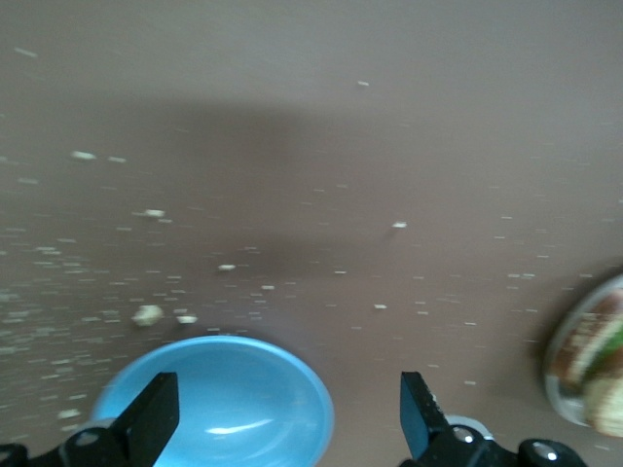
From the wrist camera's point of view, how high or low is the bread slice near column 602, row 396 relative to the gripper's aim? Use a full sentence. According to the wrist camera, the bread slice near column 602, row 396 sits relative to the claw's center line at 3.4 in down.
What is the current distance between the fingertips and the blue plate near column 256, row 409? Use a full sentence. The gap between the jaw tips and the blue plate near column 256, row 409 is about 8.4 in.
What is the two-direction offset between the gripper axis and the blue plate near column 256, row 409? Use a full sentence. To line the gripper up with the blue plate near column 256, row 409 in its own frame, it should move 1.7 in left and 4.4 in down.
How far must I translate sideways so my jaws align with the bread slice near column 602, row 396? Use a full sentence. The lateral offset of the bread slice near column 602, row 396 from the gripper fingertips is 10.1 in right.
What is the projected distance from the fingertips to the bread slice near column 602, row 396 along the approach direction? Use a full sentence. For the fingertips to be even with the bread slice near column 602, row 396, the arm must advance 5.9 in.
